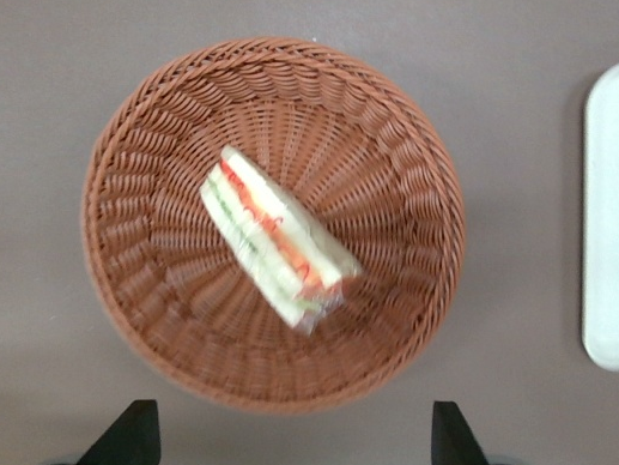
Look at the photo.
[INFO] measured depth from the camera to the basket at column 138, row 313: 0.39 metres
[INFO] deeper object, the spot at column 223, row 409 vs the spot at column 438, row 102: The spot at column 223, row 409
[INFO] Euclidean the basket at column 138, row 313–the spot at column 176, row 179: 0.11 metres
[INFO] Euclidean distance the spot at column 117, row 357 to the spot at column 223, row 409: 0.11 metres
